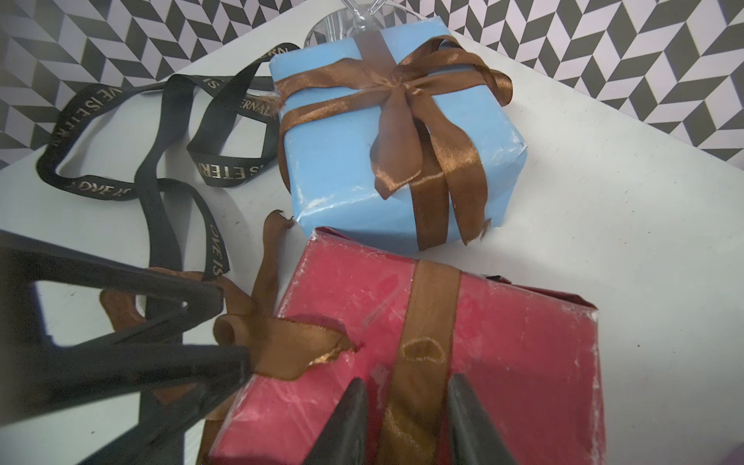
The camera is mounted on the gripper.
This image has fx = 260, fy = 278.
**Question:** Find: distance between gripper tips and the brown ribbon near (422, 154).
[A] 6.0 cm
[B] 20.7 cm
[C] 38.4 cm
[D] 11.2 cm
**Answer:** [D] 11.2 cm

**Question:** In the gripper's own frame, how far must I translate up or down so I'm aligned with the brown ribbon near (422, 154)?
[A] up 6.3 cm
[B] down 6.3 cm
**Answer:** [A] up 6.3 cm

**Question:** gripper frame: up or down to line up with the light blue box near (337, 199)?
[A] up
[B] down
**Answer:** [A] up

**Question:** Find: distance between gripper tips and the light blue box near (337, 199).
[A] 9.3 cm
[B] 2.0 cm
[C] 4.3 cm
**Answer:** [A] 9.3 cm

